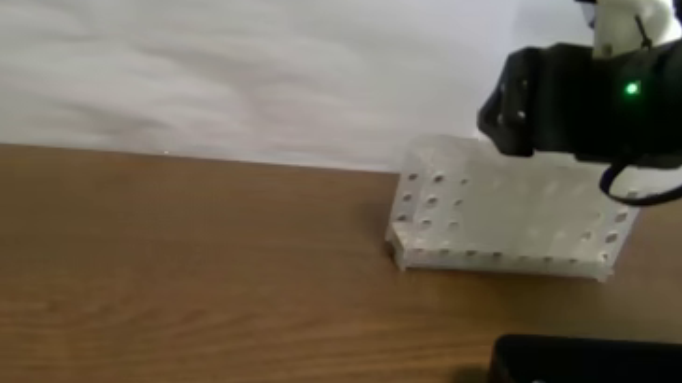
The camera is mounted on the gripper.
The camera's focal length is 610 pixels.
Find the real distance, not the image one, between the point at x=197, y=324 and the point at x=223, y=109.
About 11.1 inches
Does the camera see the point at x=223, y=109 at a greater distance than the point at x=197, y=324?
Yes
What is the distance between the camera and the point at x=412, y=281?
About 19.1 inches
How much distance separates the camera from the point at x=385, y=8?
About 23.3 inches
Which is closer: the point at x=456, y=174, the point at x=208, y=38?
The point at x=456, y=174
